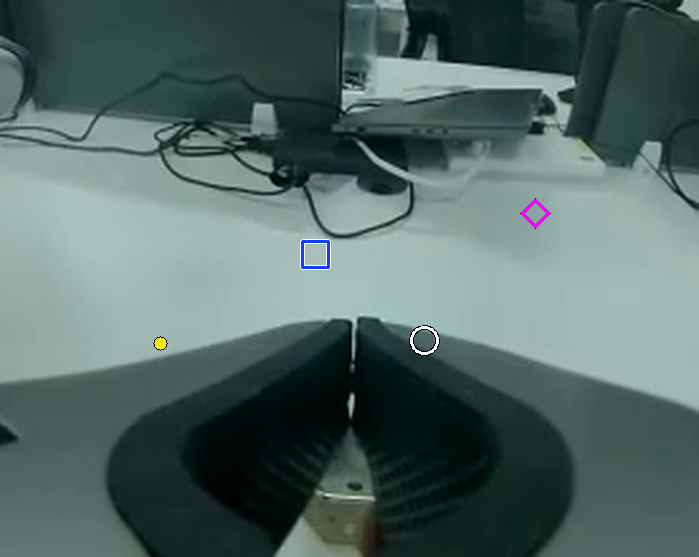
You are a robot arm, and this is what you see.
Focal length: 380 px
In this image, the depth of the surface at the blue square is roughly 39.4 cm.
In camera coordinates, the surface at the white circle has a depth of 10.9 cm.
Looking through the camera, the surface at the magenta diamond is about 44.4 cm away.
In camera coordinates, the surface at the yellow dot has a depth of 31.2 cm.
